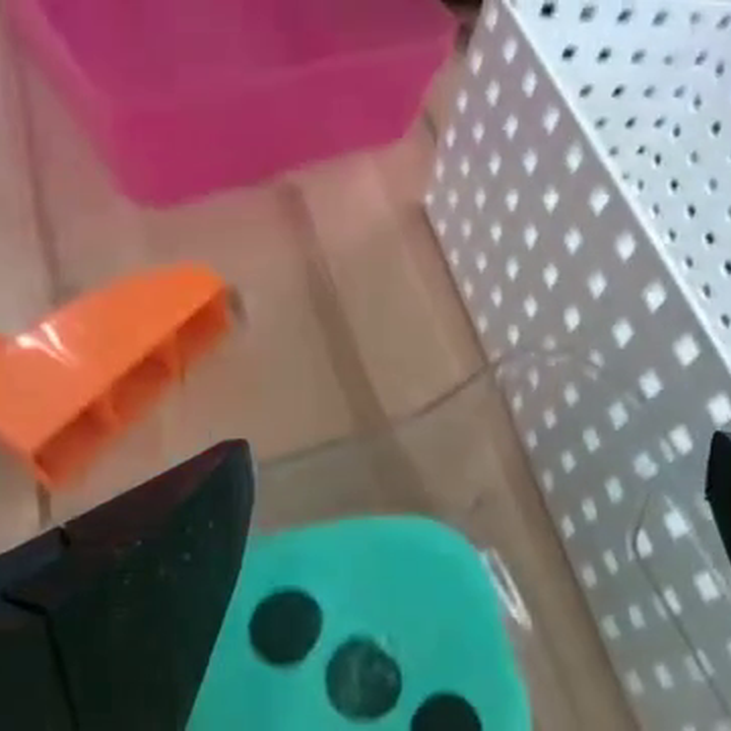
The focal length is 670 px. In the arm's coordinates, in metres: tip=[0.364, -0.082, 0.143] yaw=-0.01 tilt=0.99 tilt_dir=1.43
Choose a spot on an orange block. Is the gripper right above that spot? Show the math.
Orange block: pixel (59, 384)
Spot straight below the gripper: (377, 663)
Gap right in the image ≈ -0.119 m
Gap up in the image ≈ 0.076 m
Image right, in the arm's axes = (cos(yaw), sin(yaw)) = (cos(-0.01), sin(-0.01)) = (1.000, -0.010)
Image up, in the arm's axes = (-sin(yaw), cos(yaw)) = (0.010, 1.000)
Move = gap right * image right + gap up * image up = -0.119 * (1.000, -0.010) + 0.076 * (0.010, 1.000) = (-0.118, 0.077) m
Target = tip + move = (0.364, -0.082) + (-0.118, 0.077) = (0.246, -0.005) m
Length of the move = sqrt((-0.118)^2 + 0.077^2) = 0.141 m
Lined up (within 0.02 m)? 0.141 >= 0.02, so no
